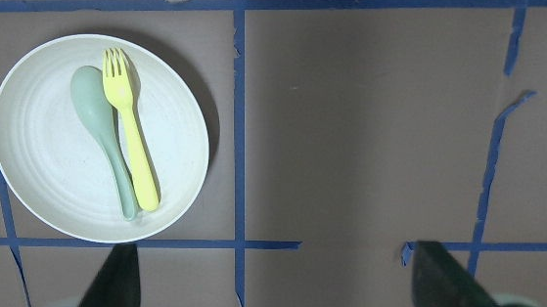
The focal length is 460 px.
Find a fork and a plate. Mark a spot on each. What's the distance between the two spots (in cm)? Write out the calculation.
Fork: pixel (117, 84), depth ≈ 40.2 cm
Plate: pixel (54, 165), depth ≈ 44.4 cm
Offset in the image plane ≈ 10.4 cm
Depth offset = 44.4 - 40.2 = 4.2 cm
Distance = sqrt(offset in the image plane^2 + depth offset^2) = sqrt(10.4^2 + 4.2^2) = 11.2 cm
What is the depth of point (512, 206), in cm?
44.7
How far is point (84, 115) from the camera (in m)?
0.413
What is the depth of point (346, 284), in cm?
48.3
